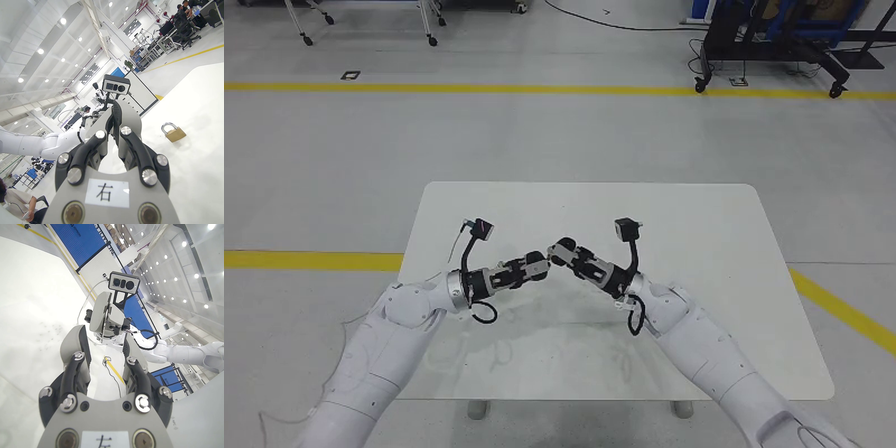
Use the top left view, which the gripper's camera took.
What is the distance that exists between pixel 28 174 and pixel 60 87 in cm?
435.9

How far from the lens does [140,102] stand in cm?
233.6

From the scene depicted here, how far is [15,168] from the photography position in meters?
3.772

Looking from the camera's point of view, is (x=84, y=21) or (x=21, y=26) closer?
(x=21, y=26)

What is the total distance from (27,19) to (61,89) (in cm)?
372.0

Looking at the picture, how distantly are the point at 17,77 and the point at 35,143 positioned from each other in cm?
426.4

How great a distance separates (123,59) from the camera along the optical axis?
557.8cm

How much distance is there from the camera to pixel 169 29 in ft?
11.407

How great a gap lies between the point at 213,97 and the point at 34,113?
532.7 cm

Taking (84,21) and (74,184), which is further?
(84,21)

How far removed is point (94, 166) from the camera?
0.082 metres

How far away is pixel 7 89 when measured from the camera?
10.286ft

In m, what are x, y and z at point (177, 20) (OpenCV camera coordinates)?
(2.151, -2.943, 3.015)

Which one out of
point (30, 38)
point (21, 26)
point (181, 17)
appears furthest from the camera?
point (181, 17)

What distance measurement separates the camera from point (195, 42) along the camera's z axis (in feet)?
9.627

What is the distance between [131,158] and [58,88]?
6.314 m

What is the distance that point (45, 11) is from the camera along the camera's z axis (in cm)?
227.5

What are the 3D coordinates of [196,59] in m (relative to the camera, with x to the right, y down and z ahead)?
(1.856, -1.156, 2.163)

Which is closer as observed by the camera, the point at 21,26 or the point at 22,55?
the point at 21,26

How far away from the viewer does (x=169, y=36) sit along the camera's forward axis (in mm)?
3468

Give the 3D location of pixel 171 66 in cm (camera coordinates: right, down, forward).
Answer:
(184.3, -141.5, 310.2)

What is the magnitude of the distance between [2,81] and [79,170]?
455.1 centimetres

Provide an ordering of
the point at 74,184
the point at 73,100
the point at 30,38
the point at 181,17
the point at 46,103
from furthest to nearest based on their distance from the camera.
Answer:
the point at 73,100 → the point at 46,103 → the point at 181,17 → the point at 30,38 → the point at 74,184
